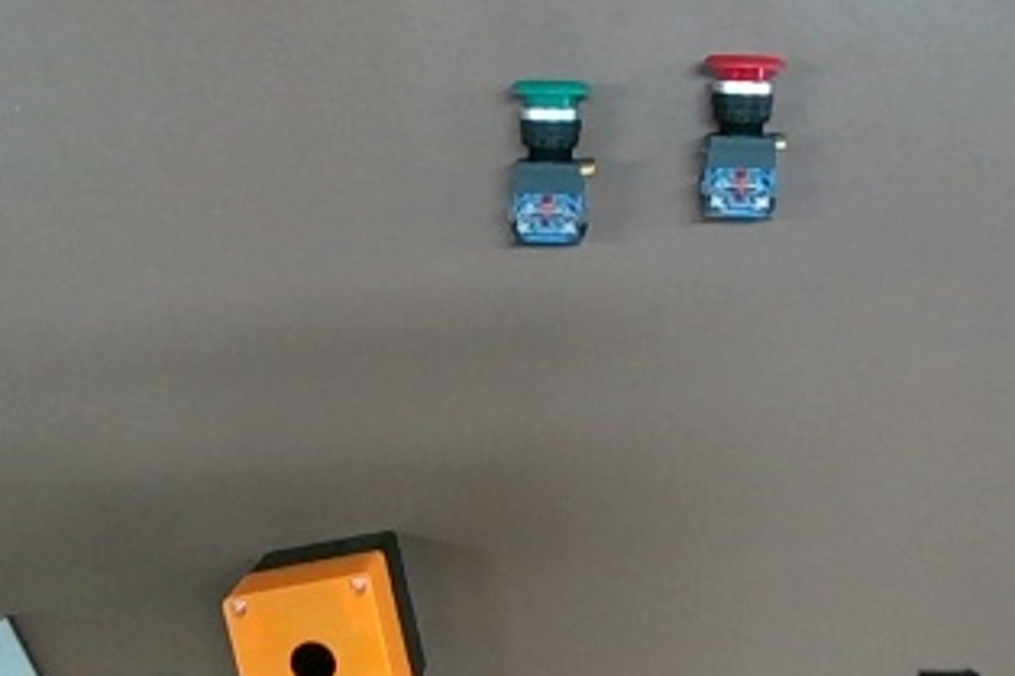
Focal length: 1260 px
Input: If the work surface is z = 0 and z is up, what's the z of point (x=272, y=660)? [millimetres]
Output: It's 65 mm up.
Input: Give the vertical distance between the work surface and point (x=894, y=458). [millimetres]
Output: It's 0 mm up.
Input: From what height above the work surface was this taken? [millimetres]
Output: The camera is at 620 mm.
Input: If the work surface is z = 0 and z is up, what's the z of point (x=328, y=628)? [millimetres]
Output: Its height is 64 mm.
